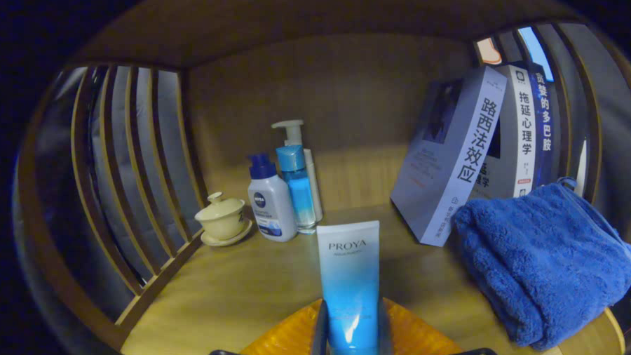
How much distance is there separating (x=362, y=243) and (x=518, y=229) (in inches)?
5.22

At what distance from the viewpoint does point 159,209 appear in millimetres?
273

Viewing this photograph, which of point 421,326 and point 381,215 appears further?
point 381,215

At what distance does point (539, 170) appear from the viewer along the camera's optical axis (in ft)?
0.581

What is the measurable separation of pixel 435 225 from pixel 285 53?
371mm

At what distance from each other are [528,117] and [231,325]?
15.68 inches

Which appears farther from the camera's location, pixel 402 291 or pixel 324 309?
pixel 402 291

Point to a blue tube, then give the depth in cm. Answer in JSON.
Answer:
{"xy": [349, 291], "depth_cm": 11.9}

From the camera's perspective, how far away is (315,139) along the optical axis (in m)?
0.367

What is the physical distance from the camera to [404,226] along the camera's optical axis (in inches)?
11.53

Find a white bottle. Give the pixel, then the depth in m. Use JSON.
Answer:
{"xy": [270, 207], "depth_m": 0.300}

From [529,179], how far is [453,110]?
0.439 feet

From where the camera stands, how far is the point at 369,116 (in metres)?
0.349

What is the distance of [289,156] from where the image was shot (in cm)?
30.2

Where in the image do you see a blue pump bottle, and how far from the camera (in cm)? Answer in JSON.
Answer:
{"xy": [295, 182], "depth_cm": 31.6}

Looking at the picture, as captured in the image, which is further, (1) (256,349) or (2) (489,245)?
(2) (489,245)

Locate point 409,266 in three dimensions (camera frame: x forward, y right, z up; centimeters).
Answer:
(20.4, 9.5, -10.4)

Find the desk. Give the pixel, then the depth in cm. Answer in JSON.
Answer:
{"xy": [230, 298], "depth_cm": 20.0}

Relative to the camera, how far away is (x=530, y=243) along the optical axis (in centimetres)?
10.7

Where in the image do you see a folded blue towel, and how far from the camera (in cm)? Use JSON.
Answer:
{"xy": [545, 263], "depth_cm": 8.4}

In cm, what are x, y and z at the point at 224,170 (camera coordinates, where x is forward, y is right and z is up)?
(39.4, -16.5, 2.1)

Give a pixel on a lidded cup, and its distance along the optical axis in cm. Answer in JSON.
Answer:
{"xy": [222, 217], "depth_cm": 31.0}

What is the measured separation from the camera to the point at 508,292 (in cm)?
9.7
